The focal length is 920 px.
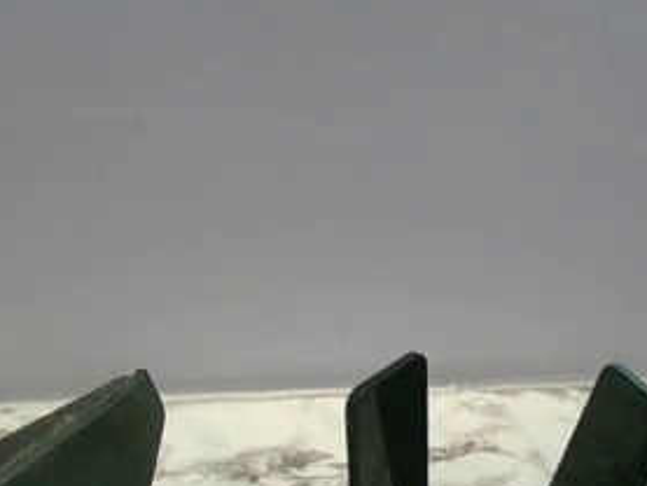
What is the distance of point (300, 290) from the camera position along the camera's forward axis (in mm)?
747

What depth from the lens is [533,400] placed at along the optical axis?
32.18 inches

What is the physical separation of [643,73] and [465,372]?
12.09 inches

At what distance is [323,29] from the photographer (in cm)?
64.2

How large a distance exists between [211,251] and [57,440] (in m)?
0.59

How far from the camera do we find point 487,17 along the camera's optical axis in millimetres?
659

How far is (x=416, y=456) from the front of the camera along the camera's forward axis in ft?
1.83

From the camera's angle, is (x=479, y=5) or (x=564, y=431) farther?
(x=564, y=431)

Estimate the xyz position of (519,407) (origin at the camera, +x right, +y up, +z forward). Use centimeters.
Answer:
(17.7, -14.8, 80.4)

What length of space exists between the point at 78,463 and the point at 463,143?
0.61 metres

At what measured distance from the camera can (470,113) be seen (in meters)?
0.70

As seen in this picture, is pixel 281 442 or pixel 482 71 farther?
pixel 281 442

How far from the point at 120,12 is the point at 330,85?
14.7cm

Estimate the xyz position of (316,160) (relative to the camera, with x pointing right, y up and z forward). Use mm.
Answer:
(-3, 61, 691)

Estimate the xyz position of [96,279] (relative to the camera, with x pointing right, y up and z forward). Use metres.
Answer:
(-0.165, -0.028, 0.705)

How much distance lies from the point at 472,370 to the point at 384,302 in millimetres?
123

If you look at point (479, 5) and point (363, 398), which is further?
point (479, 5)

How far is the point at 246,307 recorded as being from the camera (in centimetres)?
74.4

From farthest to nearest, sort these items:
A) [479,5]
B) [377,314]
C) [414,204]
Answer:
[377,314]
[414,204]
[479,5]

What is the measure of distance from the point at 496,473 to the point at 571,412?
0.12 m

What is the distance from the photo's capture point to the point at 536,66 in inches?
27.04

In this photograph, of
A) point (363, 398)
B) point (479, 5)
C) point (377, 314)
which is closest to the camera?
point (363, 398)

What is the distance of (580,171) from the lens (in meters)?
0.74
